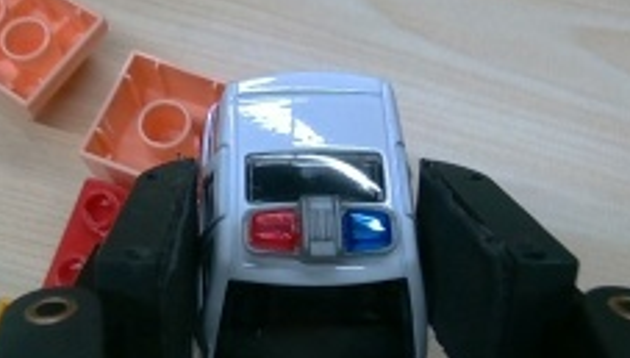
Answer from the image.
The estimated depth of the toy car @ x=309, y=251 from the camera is 7.7 centimetres.
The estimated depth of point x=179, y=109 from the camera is 14.8 centimetres.
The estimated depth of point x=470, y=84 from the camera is 18.4 centimetres.
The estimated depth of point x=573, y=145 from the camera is 18.0 centimetres.
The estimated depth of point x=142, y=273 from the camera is 6.7 centimetres.
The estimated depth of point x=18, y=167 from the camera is 16.4 centimetres.
